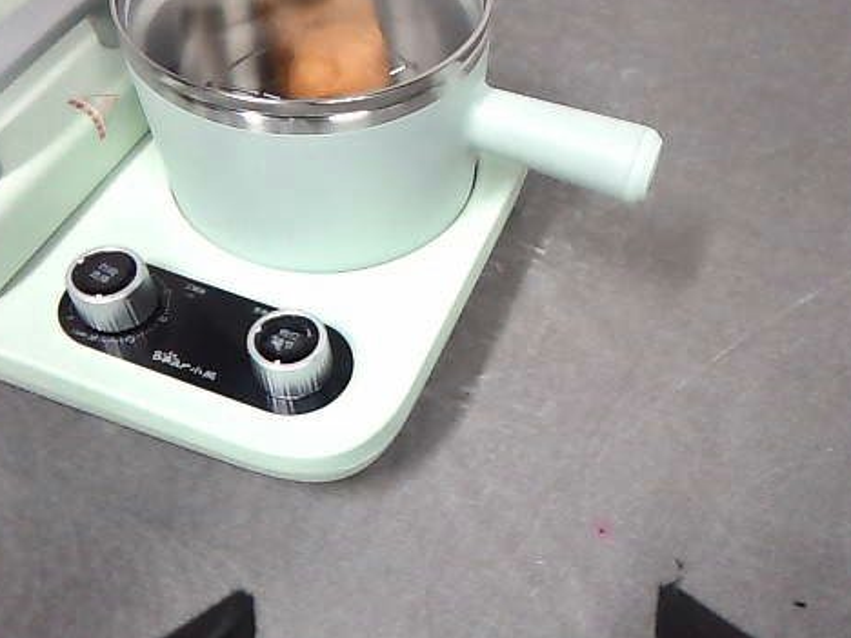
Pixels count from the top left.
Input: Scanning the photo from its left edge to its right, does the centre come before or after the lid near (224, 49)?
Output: after
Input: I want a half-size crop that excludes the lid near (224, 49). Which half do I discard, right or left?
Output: left
